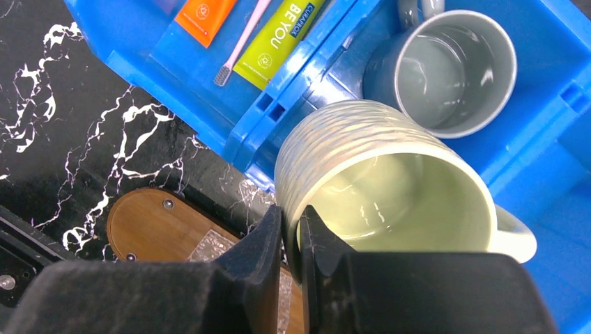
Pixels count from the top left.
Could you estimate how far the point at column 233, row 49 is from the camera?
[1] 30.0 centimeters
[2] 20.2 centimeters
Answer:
[1] 30.0 centimeters
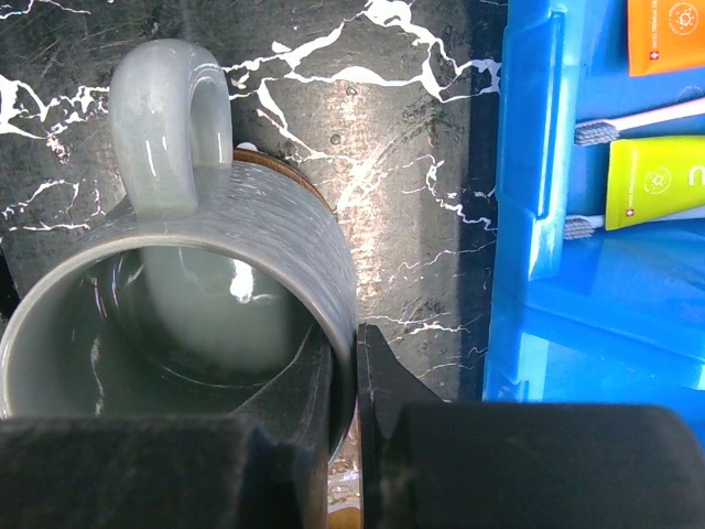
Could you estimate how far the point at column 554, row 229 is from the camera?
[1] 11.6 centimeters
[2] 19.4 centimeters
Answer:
[2] 19.4 centimeters
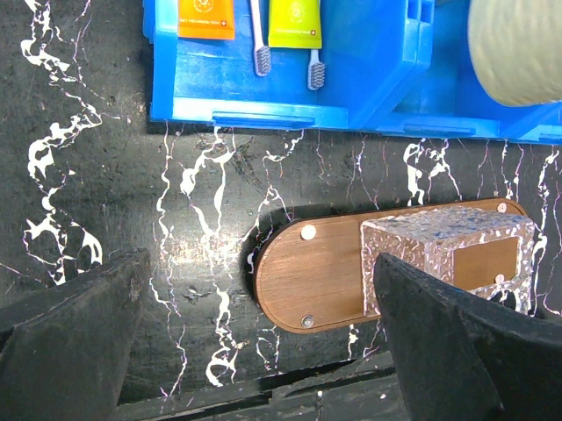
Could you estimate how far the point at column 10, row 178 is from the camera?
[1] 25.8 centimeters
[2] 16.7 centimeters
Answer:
[1] 25.8 centimeters
